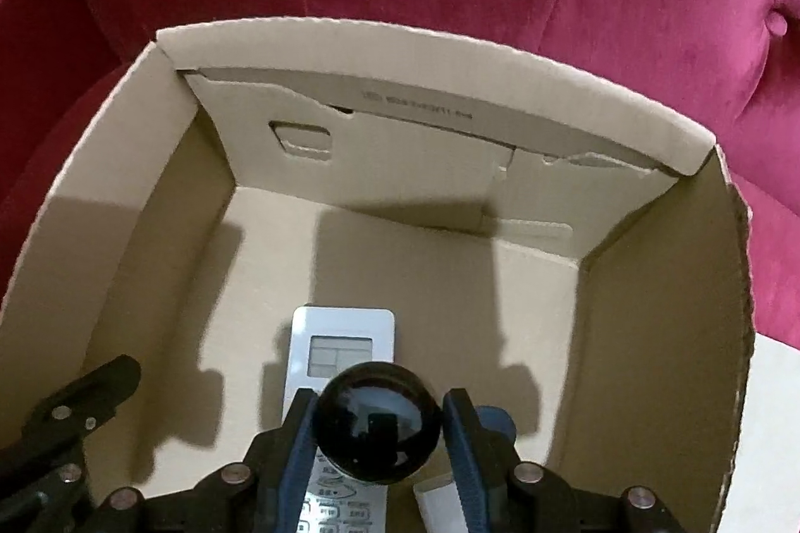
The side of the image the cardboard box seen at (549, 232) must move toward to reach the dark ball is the left.
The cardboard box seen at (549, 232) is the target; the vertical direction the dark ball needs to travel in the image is up.
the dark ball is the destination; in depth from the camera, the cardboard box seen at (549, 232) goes closer
